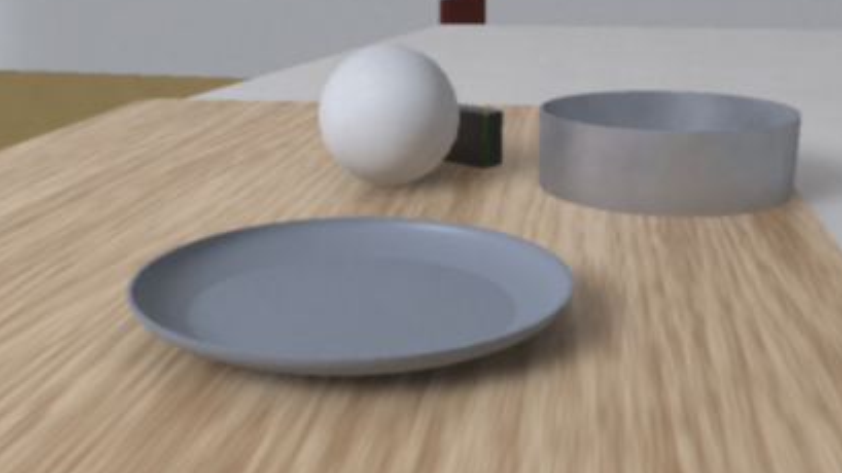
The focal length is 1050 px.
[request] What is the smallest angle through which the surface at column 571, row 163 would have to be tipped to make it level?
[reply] 89°
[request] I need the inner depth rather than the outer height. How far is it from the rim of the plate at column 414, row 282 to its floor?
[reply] 0.4 inches
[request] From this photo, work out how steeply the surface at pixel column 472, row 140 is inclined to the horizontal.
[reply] 90°
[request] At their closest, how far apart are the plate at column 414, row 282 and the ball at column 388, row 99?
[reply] 3.1 inches
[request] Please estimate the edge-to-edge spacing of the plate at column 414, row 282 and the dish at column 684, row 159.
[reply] 3.6 inches
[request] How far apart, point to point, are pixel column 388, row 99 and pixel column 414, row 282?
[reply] 5.3 inches
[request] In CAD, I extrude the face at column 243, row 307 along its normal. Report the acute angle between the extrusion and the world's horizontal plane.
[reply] 90°
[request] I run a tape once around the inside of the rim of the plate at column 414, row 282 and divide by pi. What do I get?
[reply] 5.4 inches
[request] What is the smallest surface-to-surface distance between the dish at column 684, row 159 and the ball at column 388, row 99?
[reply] 1.5 inches
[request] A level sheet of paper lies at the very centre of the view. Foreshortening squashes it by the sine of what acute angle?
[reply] 16°
